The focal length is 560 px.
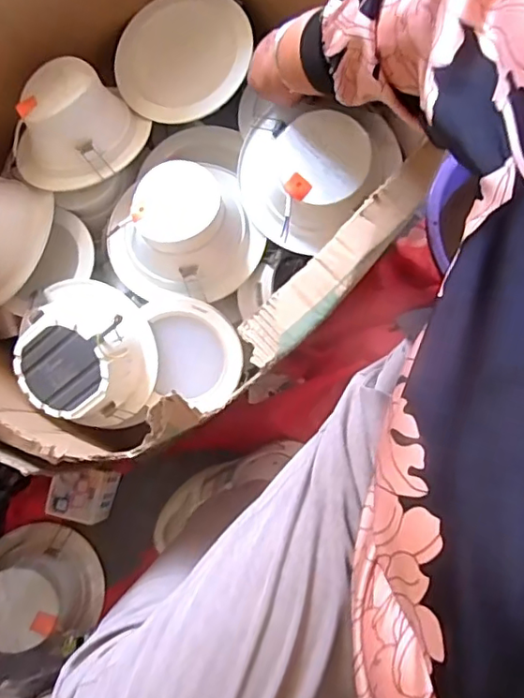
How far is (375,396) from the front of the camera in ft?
1.297

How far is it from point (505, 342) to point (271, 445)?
0.530m

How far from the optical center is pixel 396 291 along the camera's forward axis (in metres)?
0.793

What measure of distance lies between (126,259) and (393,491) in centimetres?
46.7

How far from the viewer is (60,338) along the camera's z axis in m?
0.585

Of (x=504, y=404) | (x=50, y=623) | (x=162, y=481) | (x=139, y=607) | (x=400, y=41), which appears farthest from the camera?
(x=162, y=481)

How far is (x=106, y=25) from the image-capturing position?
67.9cm

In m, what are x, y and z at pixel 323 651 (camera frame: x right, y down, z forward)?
(0.038, 0.183, 0.359)

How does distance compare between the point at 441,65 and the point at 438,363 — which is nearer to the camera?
the point at 438,363

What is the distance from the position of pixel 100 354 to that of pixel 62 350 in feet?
0.144

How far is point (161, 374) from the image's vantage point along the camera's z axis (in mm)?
652

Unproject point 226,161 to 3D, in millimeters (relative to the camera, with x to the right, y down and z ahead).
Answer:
(-45, -239, 693)

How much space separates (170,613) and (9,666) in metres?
0.414

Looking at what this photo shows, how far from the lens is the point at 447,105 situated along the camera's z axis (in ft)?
0.927

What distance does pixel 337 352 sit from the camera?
0.780m

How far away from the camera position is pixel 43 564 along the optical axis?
0.730 m

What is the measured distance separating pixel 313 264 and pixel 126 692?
34.2 cm

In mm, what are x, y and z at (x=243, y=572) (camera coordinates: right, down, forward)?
(-13, 148, 388)

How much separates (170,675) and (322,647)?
3.86 inches

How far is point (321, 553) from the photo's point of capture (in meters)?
0.370

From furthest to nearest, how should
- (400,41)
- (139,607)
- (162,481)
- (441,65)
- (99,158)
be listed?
(162,481) > (99,158) > (139,607) > (400,41) > (441,65)

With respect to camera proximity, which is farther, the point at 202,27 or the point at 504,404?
the point at 202,27

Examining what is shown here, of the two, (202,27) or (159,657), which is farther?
(202,27)
